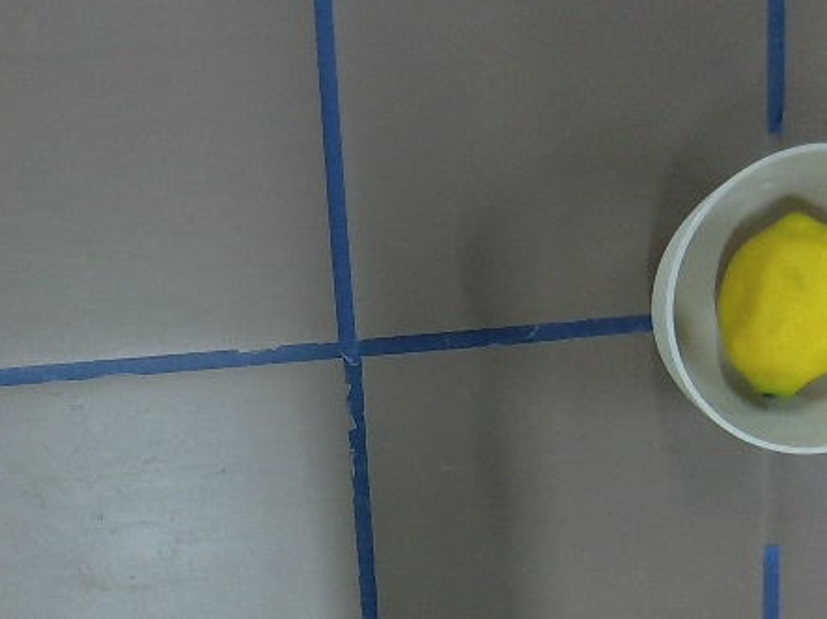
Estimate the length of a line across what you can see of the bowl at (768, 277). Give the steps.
Real size ≈ 14.2 cm
Opposite edges: (768, 157), (768, 448)
Size in the image = 448 - 157 = 291 px
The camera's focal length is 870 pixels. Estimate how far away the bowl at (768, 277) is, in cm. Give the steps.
Distance from the camera = focal length * real size / size in the image = 870 * 14.2 / 291 = 42.5 cm
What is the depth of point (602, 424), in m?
0.50
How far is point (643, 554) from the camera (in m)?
0.51
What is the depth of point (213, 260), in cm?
48.0
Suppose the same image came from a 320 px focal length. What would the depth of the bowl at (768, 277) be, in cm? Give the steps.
Distance from the camera = focal length * real size / size in the image = 320 * 14.2 / 291 = 15.6 cm
